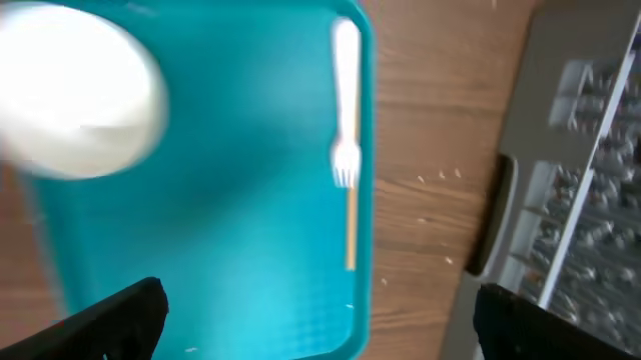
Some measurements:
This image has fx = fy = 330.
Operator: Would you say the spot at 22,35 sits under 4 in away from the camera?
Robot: no
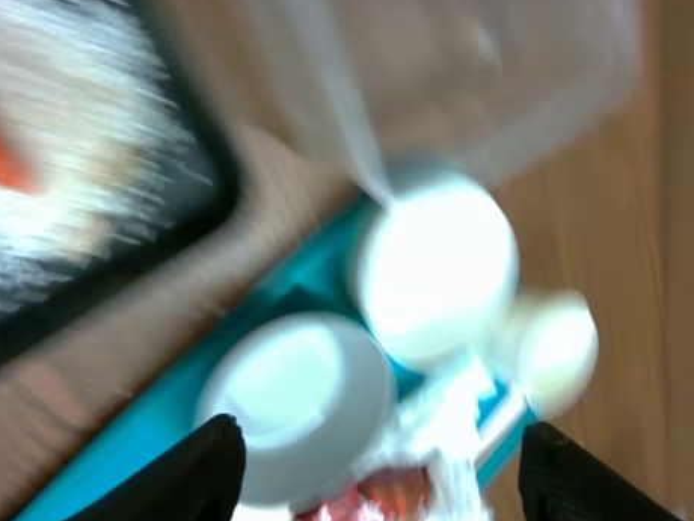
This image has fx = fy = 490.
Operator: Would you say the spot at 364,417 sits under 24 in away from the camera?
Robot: yes
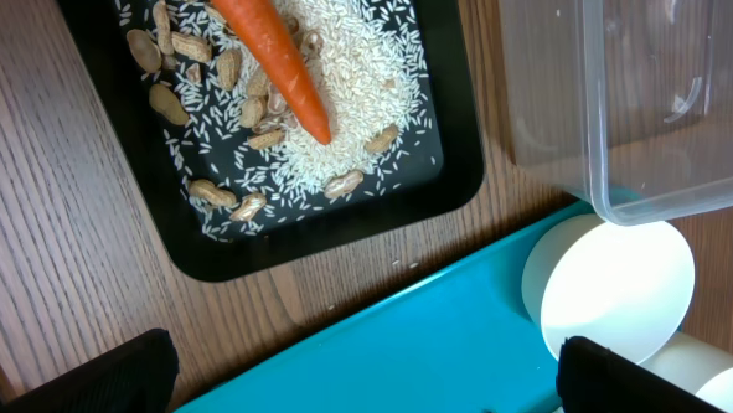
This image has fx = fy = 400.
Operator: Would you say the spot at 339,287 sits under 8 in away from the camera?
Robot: no
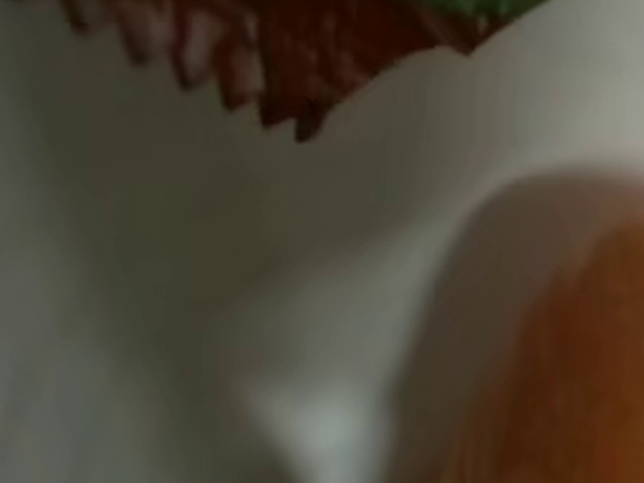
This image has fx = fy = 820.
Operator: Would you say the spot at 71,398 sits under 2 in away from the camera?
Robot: no
